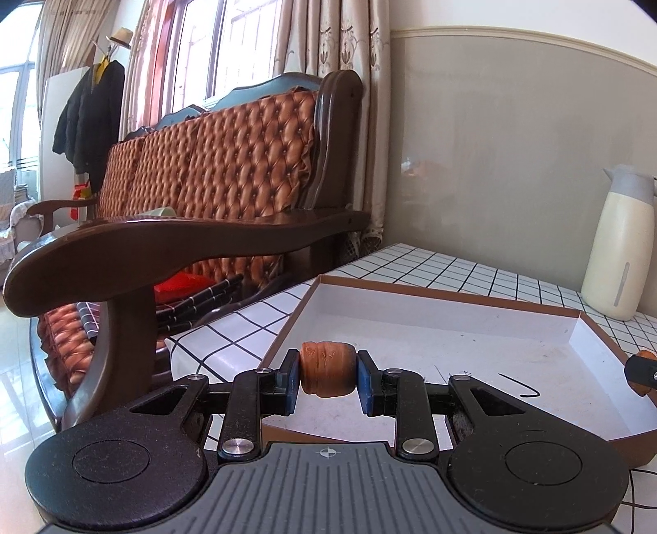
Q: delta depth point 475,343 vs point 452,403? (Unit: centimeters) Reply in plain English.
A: About 20.9 centimeters.
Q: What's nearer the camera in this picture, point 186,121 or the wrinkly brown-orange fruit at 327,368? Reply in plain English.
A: Pretty sure it's the wrinkly brown-orange fruit at 327,368.
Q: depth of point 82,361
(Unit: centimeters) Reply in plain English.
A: Close to 33.3 centimeters.
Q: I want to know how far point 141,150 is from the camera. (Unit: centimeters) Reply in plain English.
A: Approximately 110.0 centimeters.
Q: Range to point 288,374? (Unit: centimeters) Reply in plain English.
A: Somewhere near 11.2 centimeters.
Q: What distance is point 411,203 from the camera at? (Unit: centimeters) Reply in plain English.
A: Looks like 68.7 centimeters.
